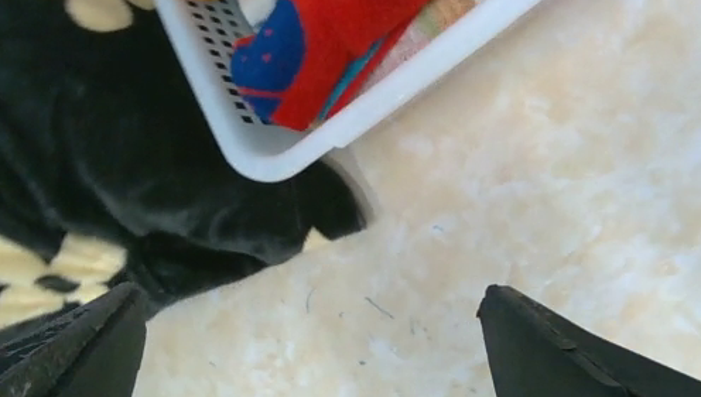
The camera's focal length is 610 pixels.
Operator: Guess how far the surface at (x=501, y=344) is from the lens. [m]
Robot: 0.134 m, roughly.
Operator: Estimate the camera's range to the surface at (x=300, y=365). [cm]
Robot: Close to 42.8 cm.
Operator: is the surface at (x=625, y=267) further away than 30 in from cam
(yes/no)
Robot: No
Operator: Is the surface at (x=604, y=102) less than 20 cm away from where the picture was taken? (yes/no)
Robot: No
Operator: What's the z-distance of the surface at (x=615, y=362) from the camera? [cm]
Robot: 9.5 cm, roughly.
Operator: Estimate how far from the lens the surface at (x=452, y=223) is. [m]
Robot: About 0.384 m.
